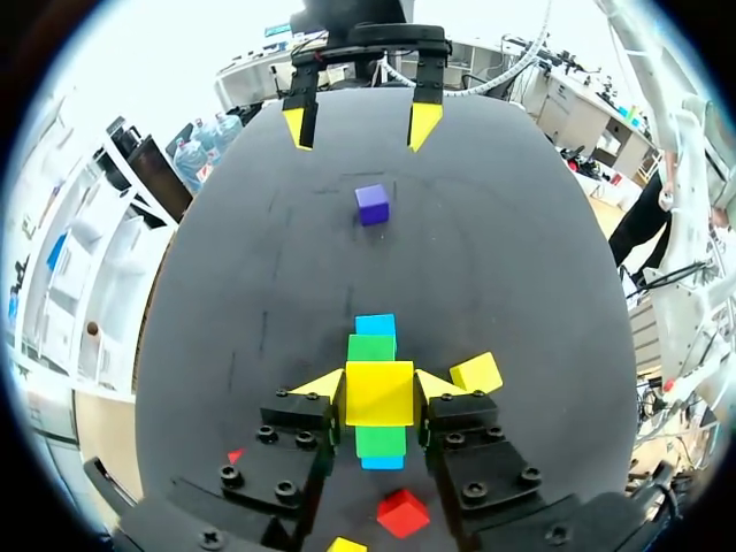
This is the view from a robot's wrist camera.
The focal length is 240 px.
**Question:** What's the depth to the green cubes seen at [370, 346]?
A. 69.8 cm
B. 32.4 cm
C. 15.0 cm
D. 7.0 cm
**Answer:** C

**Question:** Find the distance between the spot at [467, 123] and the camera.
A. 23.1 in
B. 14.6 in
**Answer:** B

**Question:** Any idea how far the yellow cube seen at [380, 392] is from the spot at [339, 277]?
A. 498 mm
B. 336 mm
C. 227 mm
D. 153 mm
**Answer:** D

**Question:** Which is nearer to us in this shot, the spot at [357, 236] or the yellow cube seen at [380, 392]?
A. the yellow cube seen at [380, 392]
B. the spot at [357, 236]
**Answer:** A

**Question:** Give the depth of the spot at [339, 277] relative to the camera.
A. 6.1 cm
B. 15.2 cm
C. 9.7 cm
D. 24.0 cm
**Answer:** D

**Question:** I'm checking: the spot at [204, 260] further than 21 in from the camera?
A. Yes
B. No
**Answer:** B

